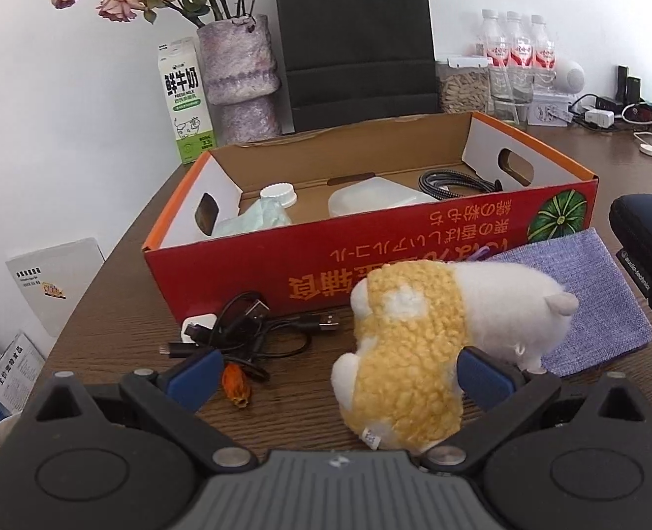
What's the camera's distance to the red cardboard box at (393, 250), in inches? Answer: about 9.1 inches
Taking point (467, 309) as the closer one, how much farther is the purple cloth pouch at (585, 284), in inches? Answer: about 1.6 inches
I need to know: is point (80, 264) nearer the camera than the black paper bag at (358, 33) is? Answer: nope
